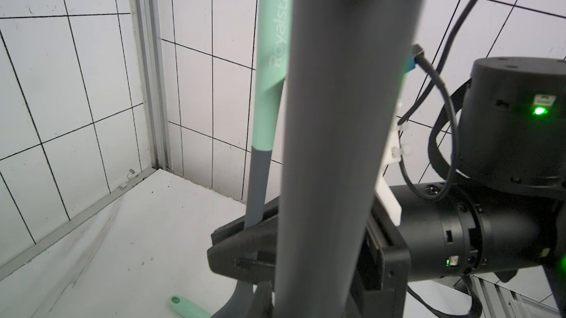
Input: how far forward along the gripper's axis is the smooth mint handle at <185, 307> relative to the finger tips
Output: Projected onto the approach axis, the distance from the fingertips to the smooth mint handle at <185, 307> comes to 155 millimeters.
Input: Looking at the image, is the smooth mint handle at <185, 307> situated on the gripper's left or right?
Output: Compared with the jaws, the smooth mint handle at <185, 307> is off to the left.
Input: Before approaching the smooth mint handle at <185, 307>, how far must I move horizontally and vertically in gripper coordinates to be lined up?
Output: In the gripper's own frame, pointing the fingers straight at the smooth mint handle at <185, 307> calls for a shift of 157 millimeters left and 252 millimeters down.
